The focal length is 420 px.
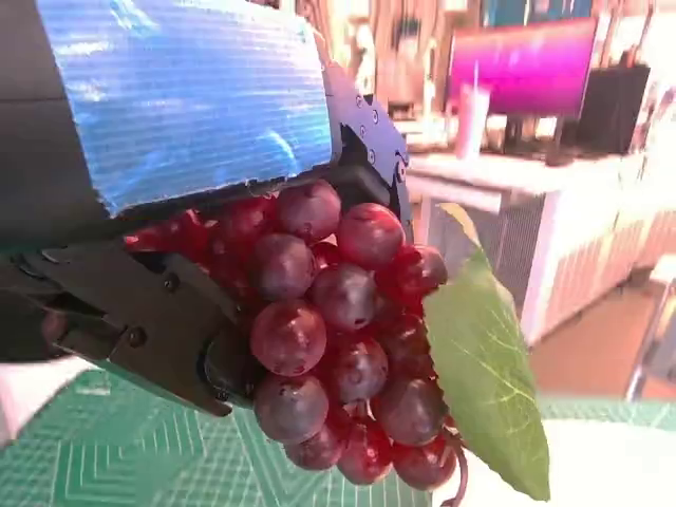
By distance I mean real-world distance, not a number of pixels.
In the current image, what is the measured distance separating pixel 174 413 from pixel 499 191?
1415 millimetres

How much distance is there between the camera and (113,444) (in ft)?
1.111

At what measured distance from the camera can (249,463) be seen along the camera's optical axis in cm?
33.0

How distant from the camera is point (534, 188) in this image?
148.4 cm

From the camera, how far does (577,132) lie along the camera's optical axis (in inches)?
72.91

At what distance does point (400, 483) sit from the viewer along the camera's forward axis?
1.033 feet

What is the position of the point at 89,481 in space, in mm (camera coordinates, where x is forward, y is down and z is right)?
(304, 167, -184)

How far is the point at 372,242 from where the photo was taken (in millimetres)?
103

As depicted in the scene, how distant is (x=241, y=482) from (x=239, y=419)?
0.067 metres

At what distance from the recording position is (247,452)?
1.116ft

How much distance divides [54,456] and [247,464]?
151 mm

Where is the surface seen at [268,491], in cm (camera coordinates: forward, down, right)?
(30.6, 17.6, -5.0)

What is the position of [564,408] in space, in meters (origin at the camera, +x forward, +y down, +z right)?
(0.376, 0.139, 0.209)

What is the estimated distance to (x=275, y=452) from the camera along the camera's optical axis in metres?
0.342

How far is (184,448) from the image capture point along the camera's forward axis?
0.340 metres
